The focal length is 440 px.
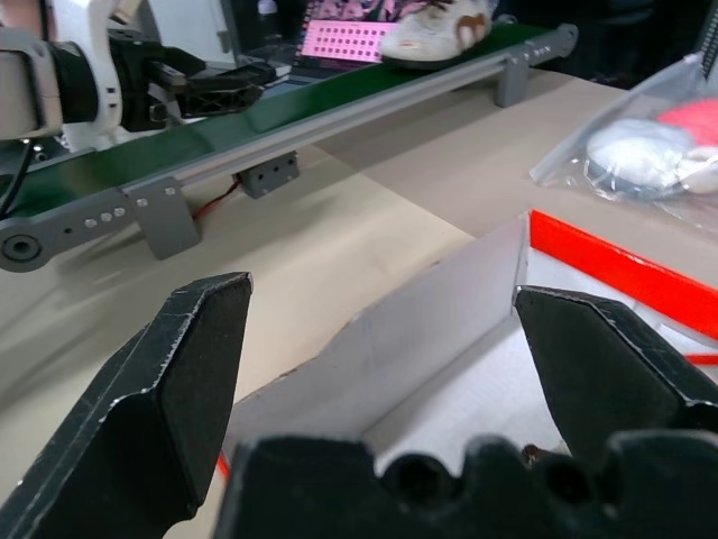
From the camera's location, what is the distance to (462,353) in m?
0.263

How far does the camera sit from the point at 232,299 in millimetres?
90

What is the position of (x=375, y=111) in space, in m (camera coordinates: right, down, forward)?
(0.019, -0.157, 0.444)

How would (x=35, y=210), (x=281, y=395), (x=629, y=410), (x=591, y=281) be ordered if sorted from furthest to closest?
(x=35, y=210), (x=591, y=281), (x=281, y=395), (x=629, y=410)

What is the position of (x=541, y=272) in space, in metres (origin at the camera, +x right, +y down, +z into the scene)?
(0.105, 0.002, 0.253)

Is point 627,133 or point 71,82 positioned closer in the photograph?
point 71,82

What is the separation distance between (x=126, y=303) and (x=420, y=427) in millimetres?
241

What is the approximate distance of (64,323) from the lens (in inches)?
12.85

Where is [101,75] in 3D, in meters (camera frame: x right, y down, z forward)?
(-0.158, -0.119, 0.271)

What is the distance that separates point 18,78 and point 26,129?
0.028 metres

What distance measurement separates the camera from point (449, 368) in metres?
0.256

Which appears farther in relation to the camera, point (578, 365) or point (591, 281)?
point (591, 281)

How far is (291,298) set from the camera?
326 mm

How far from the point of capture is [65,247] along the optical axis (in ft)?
1.050

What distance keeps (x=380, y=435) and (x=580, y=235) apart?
146mm

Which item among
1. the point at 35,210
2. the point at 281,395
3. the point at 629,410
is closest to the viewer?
the point at 629,410

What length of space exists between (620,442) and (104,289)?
0.379 meters

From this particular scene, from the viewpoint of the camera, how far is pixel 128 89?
287 millimetres

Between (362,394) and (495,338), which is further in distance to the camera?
(495,338)

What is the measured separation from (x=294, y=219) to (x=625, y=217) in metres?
0.281

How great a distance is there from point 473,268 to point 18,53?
0.881 feet

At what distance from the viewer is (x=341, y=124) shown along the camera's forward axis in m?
0.428

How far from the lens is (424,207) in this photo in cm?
40.6
